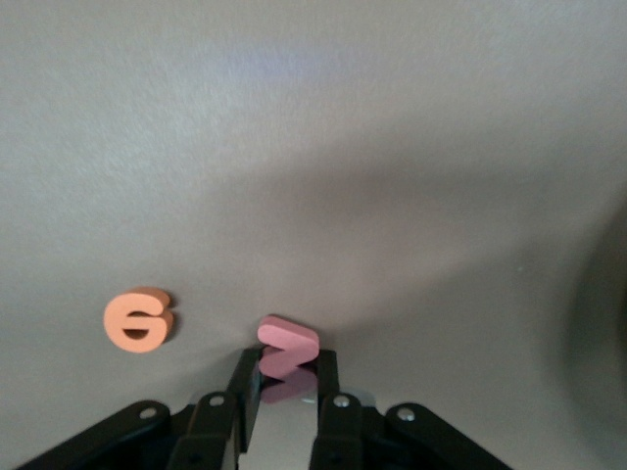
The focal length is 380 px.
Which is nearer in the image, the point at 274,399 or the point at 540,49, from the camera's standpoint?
the point at 540,49

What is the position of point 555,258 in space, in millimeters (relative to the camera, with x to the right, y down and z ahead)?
(95, 9, 149)

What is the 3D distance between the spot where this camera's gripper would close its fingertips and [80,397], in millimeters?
93

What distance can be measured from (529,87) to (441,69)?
0.033m

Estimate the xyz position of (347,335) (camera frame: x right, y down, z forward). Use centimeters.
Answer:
(1.3, 4.1, 15.7)

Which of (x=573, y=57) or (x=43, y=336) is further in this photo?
(x=43, y=336)

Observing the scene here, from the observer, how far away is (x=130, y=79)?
0.138 metres

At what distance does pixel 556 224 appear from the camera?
0.147 meters

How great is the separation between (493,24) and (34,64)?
166 mm

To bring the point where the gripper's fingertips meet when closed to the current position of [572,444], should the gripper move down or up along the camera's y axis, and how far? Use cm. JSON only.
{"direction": "down", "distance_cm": 3.2}

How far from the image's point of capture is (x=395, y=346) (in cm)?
15.8

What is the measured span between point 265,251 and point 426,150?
7.3 cm

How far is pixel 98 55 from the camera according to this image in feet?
0.448

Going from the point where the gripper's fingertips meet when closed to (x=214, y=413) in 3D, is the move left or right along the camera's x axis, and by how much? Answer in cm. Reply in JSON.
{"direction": "left", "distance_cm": 2.0}

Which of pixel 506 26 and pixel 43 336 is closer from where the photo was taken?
pixel 506 26

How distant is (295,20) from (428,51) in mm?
49

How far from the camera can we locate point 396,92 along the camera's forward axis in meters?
0.138

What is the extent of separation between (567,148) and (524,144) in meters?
0.016

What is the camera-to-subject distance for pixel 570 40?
134 millimetres

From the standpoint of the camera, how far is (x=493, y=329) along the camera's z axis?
0.512ft

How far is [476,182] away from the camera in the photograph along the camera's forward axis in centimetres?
14.4

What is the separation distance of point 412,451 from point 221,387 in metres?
0.092

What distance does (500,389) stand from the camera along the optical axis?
16.2cm

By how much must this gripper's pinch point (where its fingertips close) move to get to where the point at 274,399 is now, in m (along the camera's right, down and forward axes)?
(-0.006, 0.008, -0.007)

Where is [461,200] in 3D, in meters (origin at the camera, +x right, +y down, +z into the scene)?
(0.056, -0.014, 0.146)
